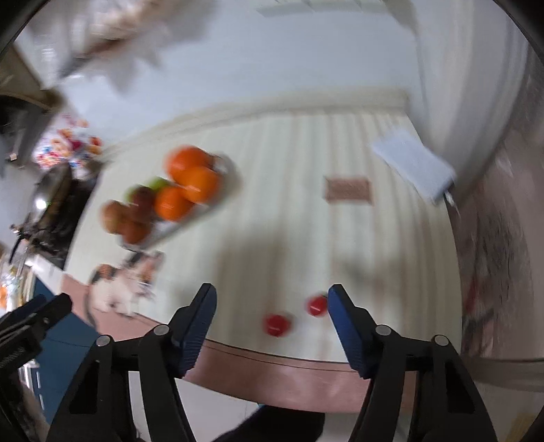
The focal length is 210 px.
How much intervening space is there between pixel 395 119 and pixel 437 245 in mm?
295

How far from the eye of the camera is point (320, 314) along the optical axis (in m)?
0.246

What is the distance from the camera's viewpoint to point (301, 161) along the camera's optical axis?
1.241 feet

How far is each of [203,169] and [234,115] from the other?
0.827ft

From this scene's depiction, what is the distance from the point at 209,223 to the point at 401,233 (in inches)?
12.28

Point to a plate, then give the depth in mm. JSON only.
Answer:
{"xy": [226, 191], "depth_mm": 389}

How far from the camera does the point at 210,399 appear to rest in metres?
0.832

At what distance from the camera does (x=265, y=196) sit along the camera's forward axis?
36.0 cm

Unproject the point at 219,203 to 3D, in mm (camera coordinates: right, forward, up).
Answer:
(-94, 378, 33)

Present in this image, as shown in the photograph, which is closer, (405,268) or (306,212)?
(405,268)

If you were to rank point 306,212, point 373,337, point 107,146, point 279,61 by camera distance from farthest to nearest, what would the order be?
point 107,146 > point 279,61 > point 306,212 > point 373,337

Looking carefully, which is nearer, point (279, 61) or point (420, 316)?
point (420, 316)

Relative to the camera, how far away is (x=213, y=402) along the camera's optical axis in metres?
0.820

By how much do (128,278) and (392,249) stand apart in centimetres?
48.1

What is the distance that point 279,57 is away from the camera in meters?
0.356

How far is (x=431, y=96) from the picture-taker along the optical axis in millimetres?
310

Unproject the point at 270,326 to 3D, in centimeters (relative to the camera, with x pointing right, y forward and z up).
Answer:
(-0.1, 24.2, -13.0)

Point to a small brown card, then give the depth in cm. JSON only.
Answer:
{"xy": [347, 189], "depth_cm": 32.7}

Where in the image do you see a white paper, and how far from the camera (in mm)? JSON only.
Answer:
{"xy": [413, 167], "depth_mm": 303}

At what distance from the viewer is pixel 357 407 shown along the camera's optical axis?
0.577 feet
